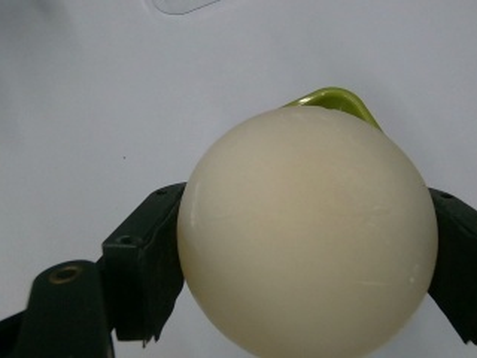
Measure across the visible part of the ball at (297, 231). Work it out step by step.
Actual span ≈ 6.1 cm
Opposite edges: (178, 231), (436, 231)
Apparent span = 436 − 178 = 258 px
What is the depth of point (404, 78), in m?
0.244
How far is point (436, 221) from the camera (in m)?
0.079
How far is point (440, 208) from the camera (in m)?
0.082
